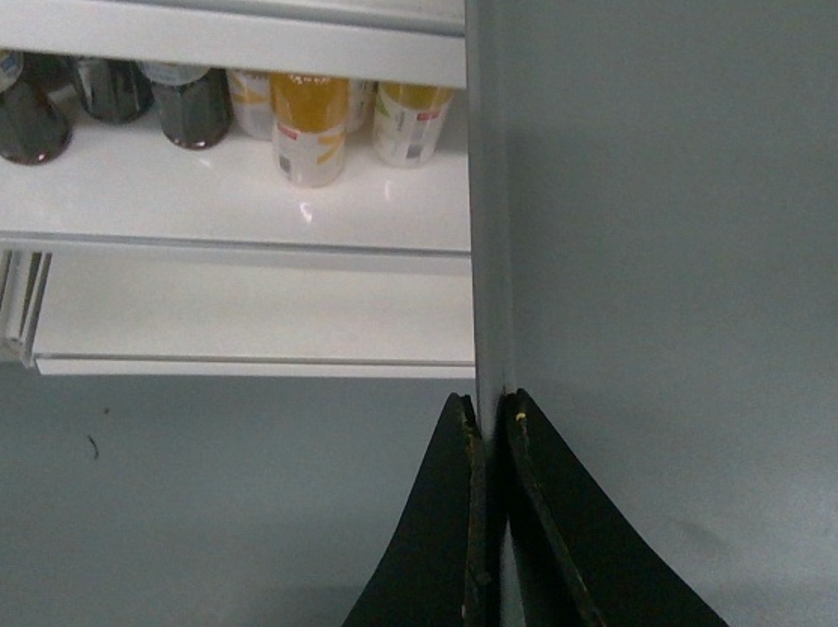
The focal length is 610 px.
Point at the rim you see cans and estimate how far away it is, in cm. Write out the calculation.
Pixel: (310, 122)
Endpoints: (273, 130), (346, 130)
Apparent size = 346 - 273 = 73 px
Physical size: about 6.2 cm
Distance = focal length * physical size / apparent size = 610 * 6.2 / 73 = 51.8 cm
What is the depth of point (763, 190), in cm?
12.2
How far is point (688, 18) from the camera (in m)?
0.13
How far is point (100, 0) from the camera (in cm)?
27.5
